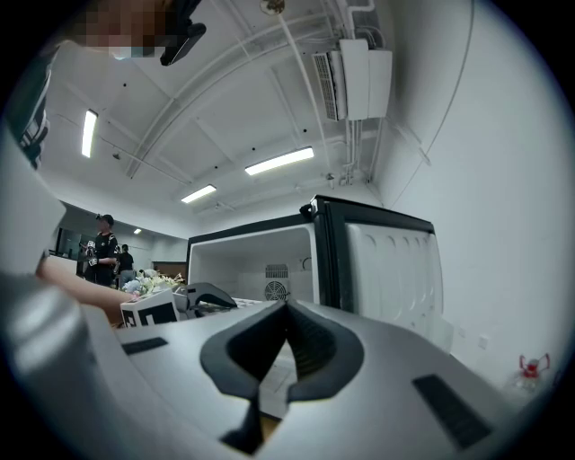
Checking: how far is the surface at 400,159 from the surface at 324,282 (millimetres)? Straight line: 2424 mm.
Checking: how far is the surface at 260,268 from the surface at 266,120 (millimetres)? Straight line: 2462 mm.
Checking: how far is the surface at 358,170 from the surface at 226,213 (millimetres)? Straight line: 4031 mm.
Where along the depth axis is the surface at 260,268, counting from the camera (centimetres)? It's about 47.9 cm away.
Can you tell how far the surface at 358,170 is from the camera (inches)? Somewhere near 107.2 in.
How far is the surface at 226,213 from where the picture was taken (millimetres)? It's roughly 4257 mm from the lens.
